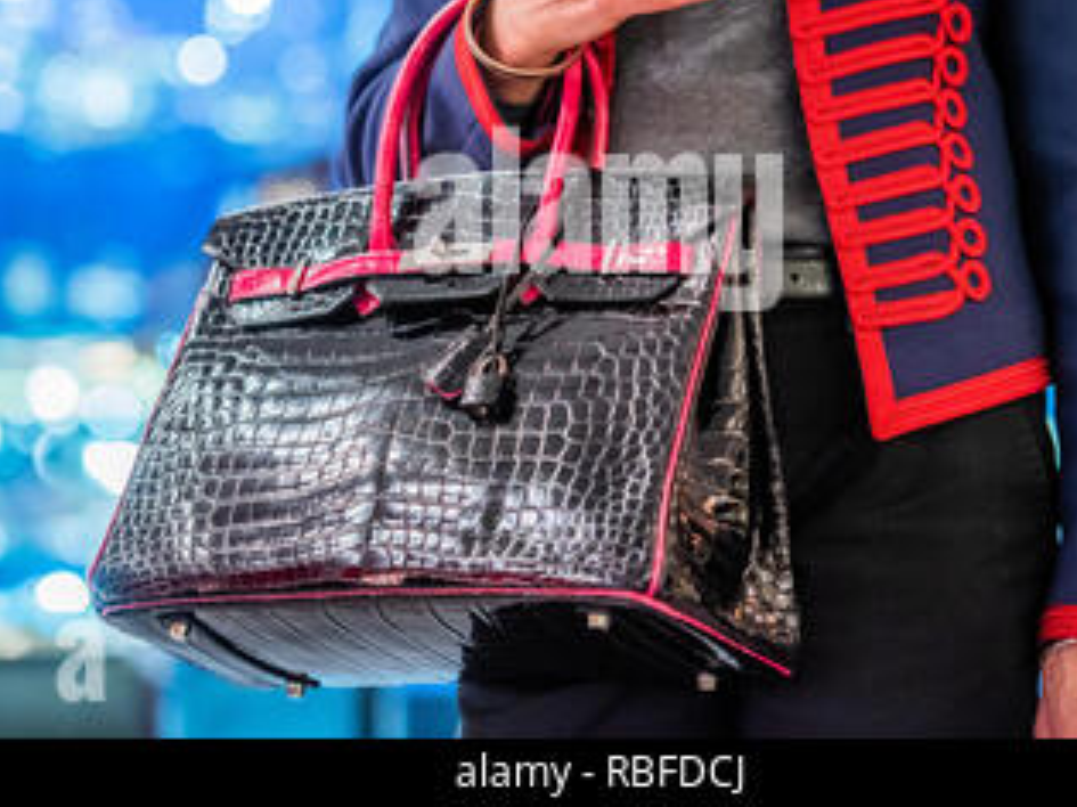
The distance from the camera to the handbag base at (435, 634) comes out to 1.7 m.
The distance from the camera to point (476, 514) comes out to 1.6 m.
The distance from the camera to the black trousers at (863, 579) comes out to 1.8 m.
